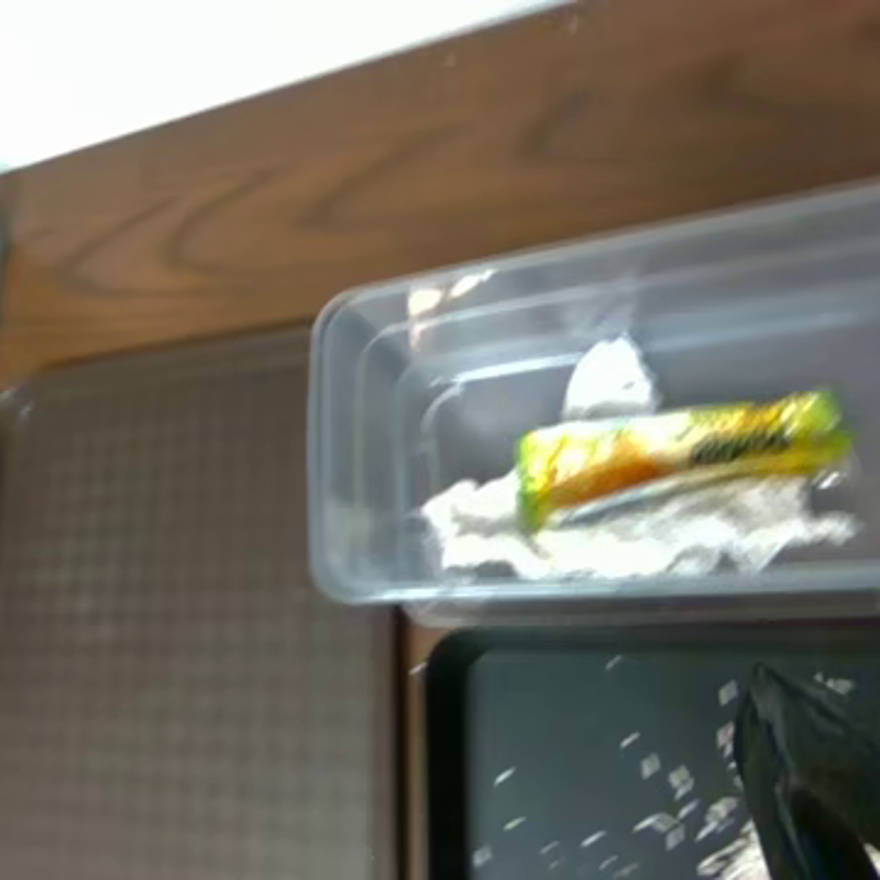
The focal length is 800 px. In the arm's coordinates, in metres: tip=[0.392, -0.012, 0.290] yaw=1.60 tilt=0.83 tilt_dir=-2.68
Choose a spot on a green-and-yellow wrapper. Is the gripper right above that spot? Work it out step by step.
Green-and-yellow wrapper: at (583, 460)
Going straight down, the gripper lands at: (614, 697)
Error right in the image ≈ -0.001 m
Error up in the image ≈ 0.099 m
Image right, in the arm's axes = (cos(yaw), sin(yaw)) = (cos(1.60), sin(1.60)) = (-0.029, 1.000)
Image up, in the arm's axes = (-sin(yaw), cos(yaw)) = (-1.000, -0.029)
Move = error right · image right + error up · image up = -0.001 · (-0.029, 1.000) + 0.099 · (-1.000, -0.029) = (-0.099, -0.004) m
Target = tip + move = (0.392, -0.012) + (-0.099, -0.004) = (0.293, -0.016) m
Length of the move = √((-0.099)² + (-0.004)²) = 0.099 m
Lined up (within 0.02 m)? 0.099 ≥ 0.02, so no
